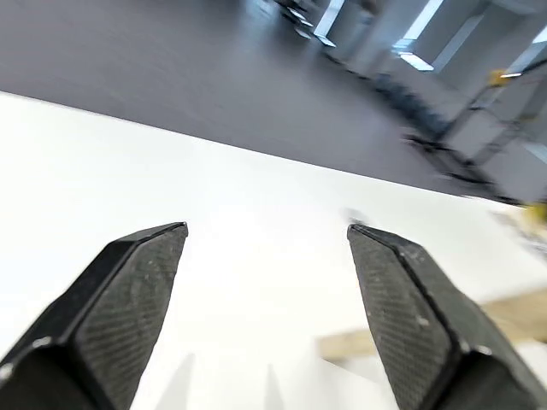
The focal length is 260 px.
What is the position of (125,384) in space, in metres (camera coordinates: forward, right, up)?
(0.062, -0.036, -0.039)

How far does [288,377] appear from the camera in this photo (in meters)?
0.219

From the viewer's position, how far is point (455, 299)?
2.18 inches

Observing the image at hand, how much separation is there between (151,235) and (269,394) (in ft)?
0.620

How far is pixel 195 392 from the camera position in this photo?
0.614 ft

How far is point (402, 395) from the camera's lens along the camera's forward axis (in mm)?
63

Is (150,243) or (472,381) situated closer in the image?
(472,381)

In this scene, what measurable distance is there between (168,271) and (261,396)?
0.171 meters

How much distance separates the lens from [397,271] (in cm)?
6.5

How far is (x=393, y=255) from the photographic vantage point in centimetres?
6.8

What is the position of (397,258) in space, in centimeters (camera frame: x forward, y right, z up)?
(6.6, 3.1, -1.0)

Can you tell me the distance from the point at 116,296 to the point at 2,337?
0.183 m

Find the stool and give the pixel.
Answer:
[512,316]

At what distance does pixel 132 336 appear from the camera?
65mm

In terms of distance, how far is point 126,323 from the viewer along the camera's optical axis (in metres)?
0.063
